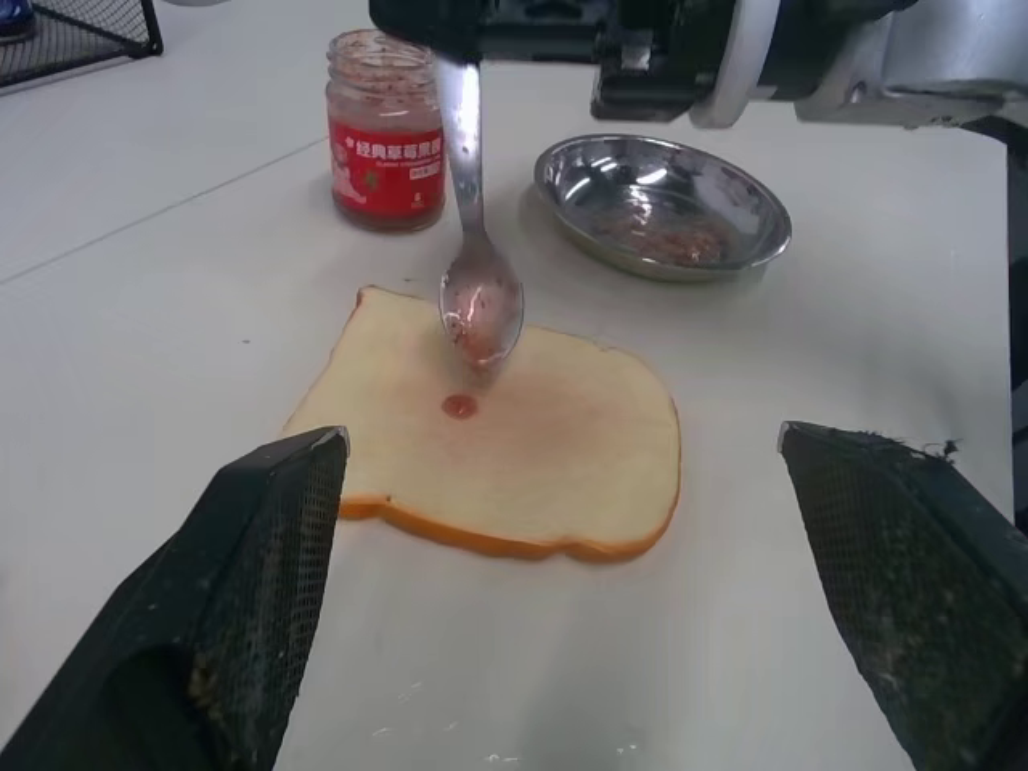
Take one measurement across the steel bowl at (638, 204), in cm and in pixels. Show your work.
Real span ≈ 13.3 cm
Edge pixels: (535, 179), (787, 242)
Span in pixels = √((787 − 535)² + (242 − 179)²) = 260 px
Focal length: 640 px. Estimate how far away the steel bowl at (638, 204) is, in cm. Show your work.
Distance = focal length × real span ÷ span in pixels = 640 × 13.3 ÷ 260 = 32.7 cm
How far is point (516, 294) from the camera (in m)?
0.22
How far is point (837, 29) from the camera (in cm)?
16.9
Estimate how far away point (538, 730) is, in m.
0.16
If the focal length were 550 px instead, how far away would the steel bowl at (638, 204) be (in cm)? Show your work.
Distance = focal length × real span ÷ span in pixels = 550 × 13.3 ÷ 260 = 28.1 cm
